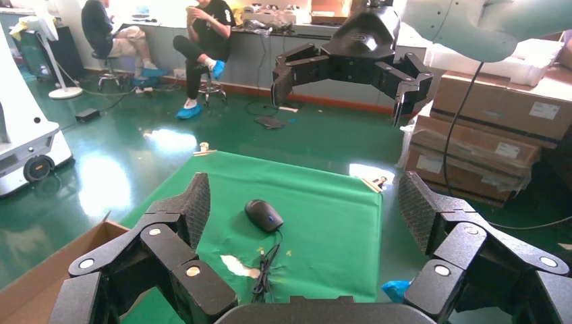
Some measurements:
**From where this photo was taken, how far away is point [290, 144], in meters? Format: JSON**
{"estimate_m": 2.51}

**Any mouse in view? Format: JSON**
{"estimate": true}

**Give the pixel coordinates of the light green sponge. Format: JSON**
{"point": null}

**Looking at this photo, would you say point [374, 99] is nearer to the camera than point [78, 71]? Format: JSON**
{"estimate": true}

